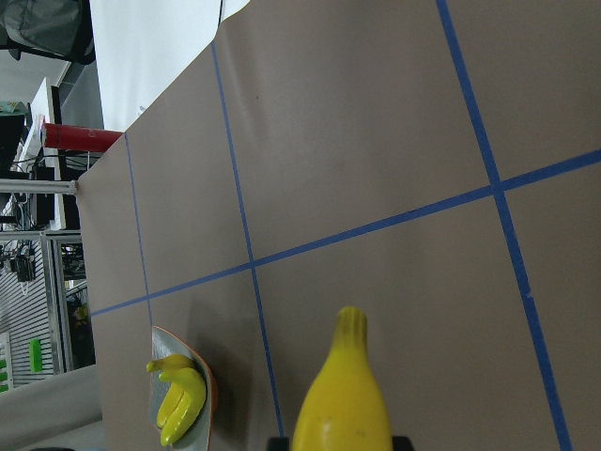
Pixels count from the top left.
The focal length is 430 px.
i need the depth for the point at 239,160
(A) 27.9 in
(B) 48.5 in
A
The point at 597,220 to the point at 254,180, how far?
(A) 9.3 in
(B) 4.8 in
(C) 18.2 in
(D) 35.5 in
C
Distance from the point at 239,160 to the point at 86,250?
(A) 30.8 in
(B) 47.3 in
A
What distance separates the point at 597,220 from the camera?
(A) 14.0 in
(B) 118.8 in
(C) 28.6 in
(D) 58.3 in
A
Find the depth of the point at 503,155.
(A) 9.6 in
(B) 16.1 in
B
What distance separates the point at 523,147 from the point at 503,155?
0.7 in
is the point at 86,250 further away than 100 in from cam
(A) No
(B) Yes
A
